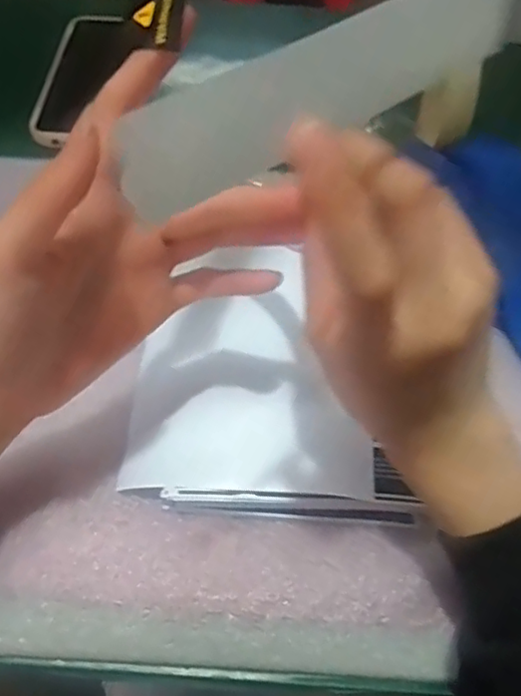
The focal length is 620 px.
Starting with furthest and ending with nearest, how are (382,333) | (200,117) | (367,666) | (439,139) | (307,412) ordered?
1. (439,139)
2. (307,412)
3. (367,666)
4. (382,333)
5. (200,117)

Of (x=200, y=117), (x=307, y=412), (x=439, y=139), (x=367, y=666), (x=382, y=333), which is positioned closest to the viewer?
(x=200, y=117)

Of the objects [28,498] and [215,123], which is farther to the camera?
[28,498]

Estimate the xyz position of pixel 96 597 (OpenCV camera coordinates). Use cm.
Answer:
(-7.6, 11.6, 27.6)

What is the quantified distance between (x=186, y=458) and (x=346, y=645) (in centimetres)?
11.5

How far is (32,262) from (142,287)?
0.189ft

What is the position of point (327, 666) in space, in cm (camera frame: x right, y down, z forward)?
(3.1, 14.6, 27.4)

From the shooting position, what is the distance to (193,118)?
0.136 meters

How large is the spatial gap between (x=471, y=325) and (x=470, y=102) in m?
0.288

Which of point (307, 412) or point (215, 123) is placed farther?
point (307, 412)

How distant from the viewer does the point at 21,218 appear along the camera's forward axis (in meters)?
0.192

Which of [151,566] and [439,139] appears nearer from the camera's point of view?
[151,566]

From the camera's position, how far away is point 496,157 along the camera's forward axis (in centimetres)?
46.2

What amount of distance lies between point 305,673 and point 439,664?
0.205 feet

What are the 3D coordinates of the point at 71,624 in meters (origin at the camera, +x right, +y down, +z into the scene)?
(-0.087, 0.127, 0.273)

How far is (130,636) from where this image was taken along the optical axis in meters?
0.275

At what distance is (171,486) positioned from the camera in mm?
295

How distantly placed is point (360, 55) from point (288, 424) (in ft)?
0.616

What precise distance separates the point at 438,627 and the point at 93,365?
0.199 m

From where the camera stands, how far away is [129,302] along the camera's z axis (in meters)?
0.252

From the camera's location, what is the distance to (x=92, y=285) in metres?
0.235

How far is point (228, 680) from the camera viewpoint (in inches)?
10.88

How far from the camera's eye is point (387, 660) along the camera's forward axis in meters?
0.276
